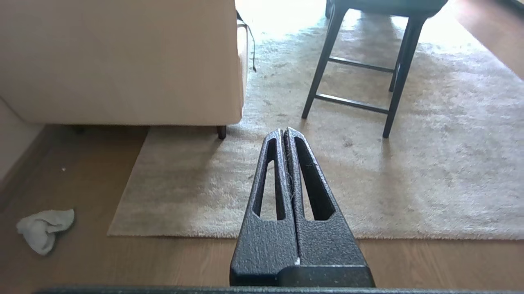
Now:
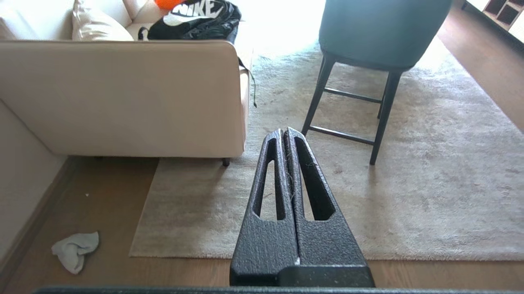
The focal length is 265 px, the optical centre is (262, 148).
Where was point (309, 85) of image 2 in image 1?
[313, 58]
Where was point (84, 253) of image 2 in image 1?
[55, 231]
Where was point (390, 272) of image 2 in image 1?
[412, 253]
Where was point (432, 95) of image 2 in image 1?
[448, 68]
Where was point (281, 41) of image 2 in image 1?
[282, 17]
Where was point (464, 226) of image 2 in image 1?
[495, 202]
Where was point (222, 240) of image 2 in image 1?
[217, 218]
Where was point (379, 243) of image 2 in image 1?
[398, 220]
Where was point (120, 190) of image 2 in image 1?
[102, 165]
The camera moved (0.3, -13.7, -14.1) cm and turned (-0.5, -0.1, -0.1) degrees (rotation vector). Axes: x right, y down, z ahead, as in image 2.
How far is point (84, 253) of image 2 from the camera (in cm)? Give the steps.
In image 1: (55, 231)
Lens distortion: small
With the camera's turn undone = (55, 231) rotated by (0.5, 0.1, 0.1) degrees = (56, 228)
Shift in x = 56 - 84 = -28 px
Pixels from centre = 56 - 262 = -206 px
Depth = (focal length · move right - pixels from centre · move ahead) / shift = (265 · 0.3 - (-206) · (-14.1)) / (-28) = (79.5 - 2904.6) / (-28) = -2825.1 / (-28) = 100.9 cm
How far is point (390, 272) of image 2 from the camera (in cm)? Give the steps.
In image 1: (412, 253)
Lens distortion: small
With the camera's turn undone = (412, 253) rotated by (0.5, 0.1, 0.1) degrees = (412, 251)
Shift in x = 412 - 390 = 22 px
Pixels from centre = 412 - 262 = 150 px
Depth = (focal length · move right - pixels from centre · move ahead) / shift = (265 · 0.3 - 150 · (-14.1)) / 22 = (79.5 - (-2115)) / 22 = 2194.5 / 22 = 99.8 cm
